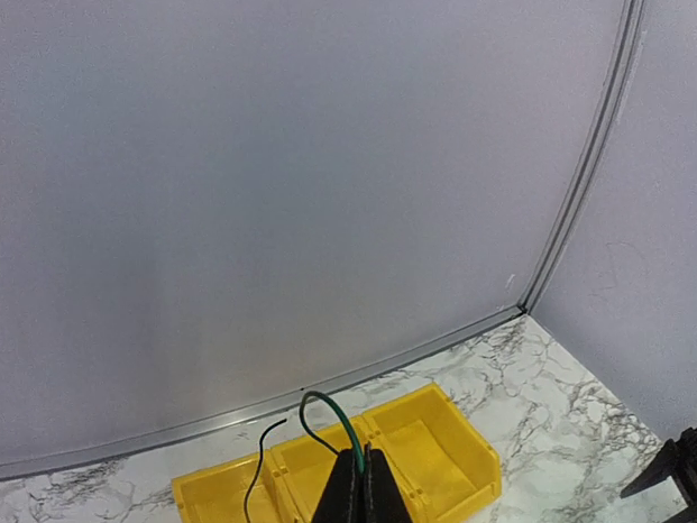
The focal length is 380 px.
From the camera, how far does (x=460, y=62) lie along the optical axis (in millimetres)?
369

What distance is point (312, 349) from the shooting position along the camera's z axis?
1.697ft

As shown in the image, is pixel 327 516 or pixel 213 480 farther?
pixel 213 480

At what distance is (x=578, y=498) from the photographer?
409mm

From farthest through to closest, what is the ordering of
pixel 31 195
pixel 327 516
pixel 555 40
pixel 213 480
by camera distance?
pixel 555 40
pixel 213 480
pixel 31 195
pixel 327 516

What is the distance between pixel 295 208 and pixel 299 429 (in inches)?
12.18

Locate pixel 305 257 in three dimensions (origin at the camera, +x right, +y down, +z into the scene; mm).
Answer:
(-47, -4, 420)

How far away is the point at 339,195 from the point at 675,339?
652 millimetres

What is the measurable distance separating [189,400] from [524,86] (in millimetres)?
614

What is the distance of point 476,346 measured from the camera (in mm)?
667

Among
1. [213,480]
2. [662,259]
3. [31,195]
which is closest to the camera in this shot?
[31,195]

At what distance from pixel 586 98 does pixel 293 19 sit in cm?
52.2

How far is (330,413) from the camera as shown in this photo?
20.56 inches

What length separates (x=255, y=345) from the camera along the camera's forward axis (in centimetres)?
45.5

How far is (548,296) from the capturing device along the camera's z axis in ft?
2.513

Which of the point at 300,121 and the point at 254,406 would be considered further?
the point at 254,406

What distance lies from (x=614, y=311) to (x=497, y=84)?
51.1 cm

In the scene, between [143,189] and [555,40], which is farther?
[555,40]

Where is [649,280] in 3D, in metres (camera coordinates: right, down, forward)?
(0.553, 0.032, 0.545)

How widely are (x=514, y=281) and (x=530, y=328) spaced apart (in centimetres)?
10.7

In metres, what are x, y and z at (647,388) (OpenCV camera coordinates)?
(0.592, 0.251, 0.561)

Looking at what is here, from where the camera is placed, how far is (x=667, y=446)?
26.6cm

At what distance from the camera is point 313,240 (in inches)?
16.22
